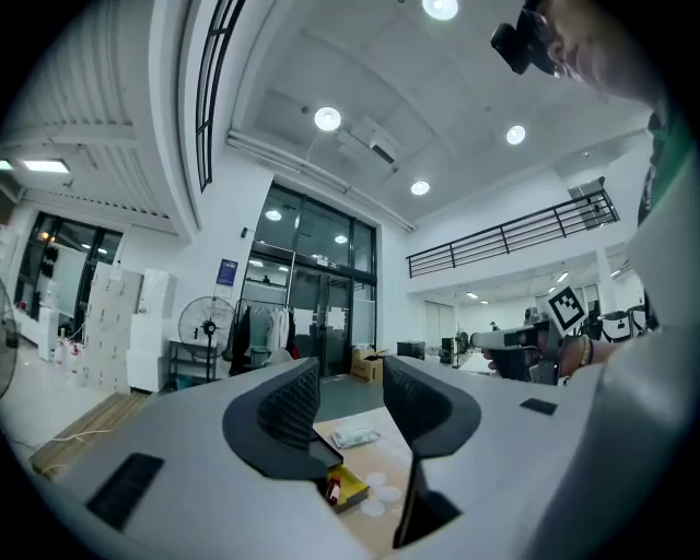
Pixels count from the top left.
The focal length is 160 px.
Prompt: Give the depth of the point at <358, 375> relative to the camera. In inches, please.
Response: 148 inches.

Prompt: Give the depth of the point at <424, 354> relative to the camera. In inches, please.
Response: 170 inches.

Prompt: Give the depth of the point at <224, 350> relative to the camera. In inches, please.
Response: 89 inches.

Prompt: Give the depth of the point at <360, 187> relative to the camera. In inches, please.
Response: 212 inches.

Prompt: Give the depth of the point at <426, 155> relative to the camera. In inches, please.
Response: 164 inches.

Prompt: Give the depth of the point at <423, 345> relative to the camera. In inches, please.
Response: 172 inches.

